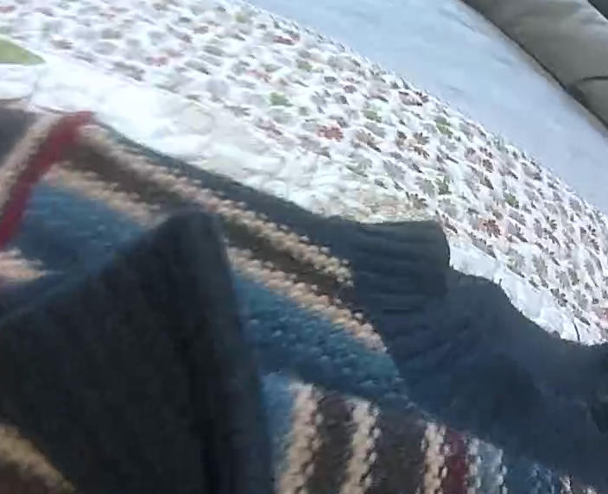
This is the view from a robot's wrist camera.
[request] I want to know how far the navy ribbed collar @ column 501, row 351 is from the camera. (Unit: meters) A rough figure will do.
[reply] 0.20
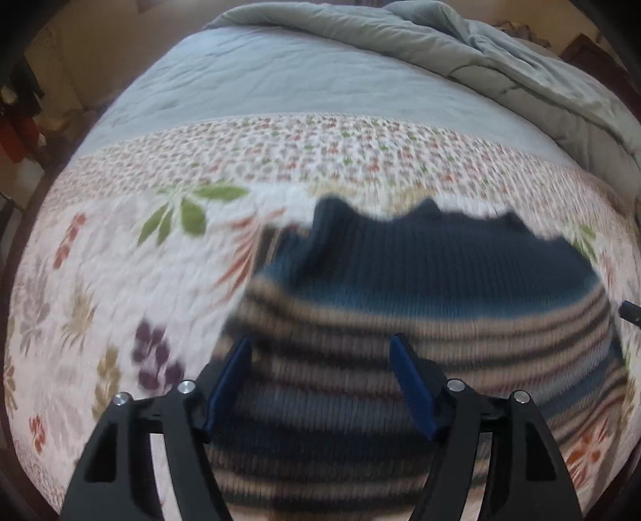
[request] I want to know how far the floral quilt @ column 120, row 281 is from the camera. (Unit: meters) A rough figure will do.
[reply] 0.20
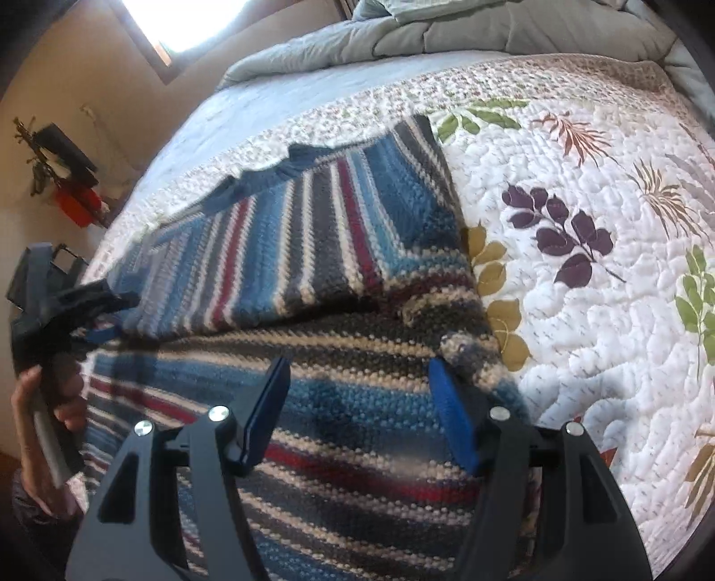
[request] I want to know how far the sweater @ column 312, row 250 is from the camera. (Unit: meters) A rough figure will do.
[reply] 0.18
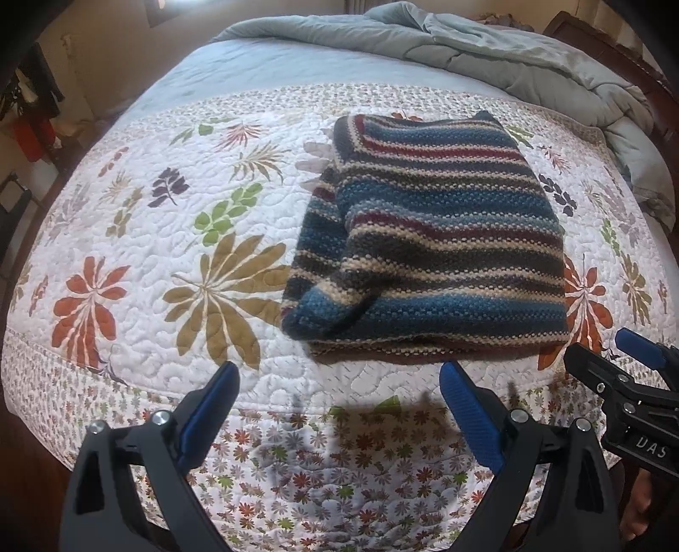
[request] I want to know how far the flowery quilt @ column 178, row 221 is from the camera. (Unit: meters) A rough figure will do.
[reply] 0.27
